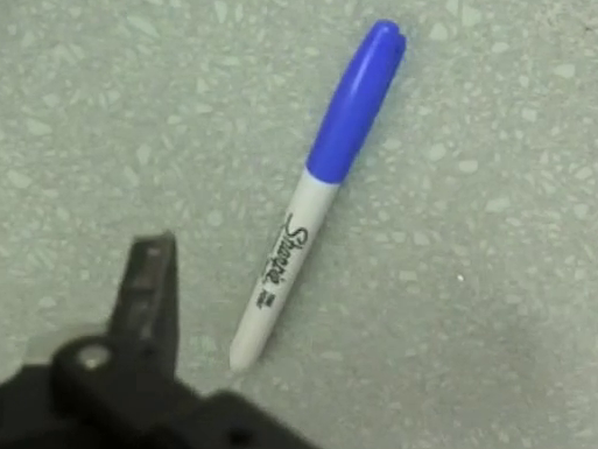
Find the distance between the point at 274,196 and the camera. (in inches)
11

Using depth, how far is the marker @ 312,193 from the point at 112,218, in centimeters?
7

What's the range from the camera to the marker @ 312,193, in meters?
0.26

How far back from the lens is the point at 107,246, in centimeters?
29

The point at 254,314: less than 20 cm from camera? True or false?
false

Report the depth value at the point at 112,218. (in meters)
0.28

